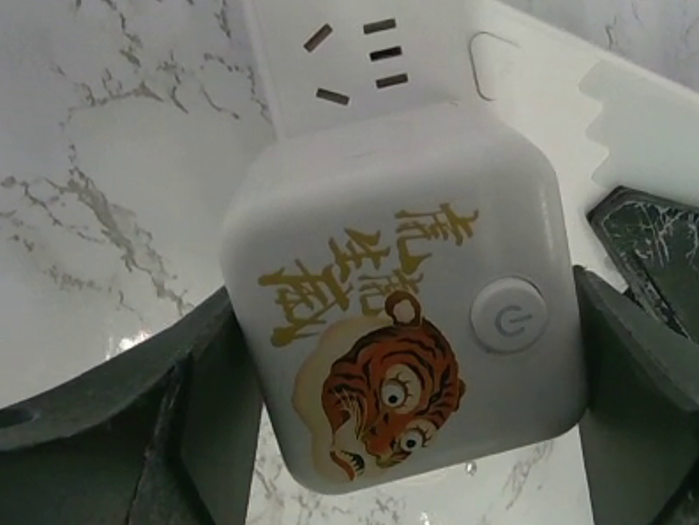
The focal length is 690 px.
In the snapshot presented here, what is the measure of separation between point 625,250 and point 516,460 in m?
0.124

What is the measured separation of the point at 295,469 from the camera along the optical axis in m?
0.123

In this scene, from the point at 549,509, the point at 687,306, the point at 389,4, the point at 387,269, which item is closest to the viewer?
the point at 387,269

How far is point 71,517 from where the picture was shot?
69 mm

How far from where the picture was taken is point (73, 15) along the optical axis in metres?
0.158

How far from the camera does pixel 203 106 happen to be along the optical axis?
17.7 centimetres

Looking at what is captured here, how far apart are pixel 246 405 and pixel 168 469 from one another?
0.035 m

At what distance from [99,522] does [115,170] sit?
110mm

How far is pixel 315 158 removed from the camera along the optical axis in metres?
0.123

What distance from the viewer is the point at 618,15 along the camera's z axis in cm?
25.0

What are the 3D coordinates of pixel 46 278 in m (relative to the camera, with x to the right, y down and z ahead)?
(-0.068, 0.003, 0.167)

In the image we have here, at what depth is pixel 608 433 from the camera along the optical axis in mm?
115

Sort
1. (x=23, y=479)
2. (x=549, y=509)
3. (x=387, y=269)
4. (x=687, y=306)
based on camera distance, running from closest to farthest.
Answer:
(x=23, y=479)
(x=387, y=269)
(x=687, y=306)
(x=549, y=509)

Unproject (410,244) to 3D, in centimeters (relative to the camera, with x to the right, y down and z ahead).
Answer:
(1.0, -0.3, 10.7)

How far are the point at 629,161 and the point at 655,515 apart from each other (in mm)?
100

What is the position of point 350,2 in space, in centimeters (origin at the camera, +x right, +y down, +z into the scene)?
(0.0, -5.8, 15.1)

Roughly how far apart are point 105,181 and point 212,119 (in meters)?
0.030

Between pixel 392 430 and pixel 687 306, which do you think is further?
pixel 687 306

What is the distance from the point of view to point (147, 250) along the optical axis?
17.7cm

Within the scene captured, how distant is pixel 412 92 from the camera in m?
0.156

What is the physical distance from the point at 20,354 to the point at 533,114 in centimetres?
13.1

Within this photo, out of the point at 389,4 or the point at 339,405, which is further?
the point at 389,4

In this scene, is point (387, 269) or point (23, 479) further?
point (387, 269)
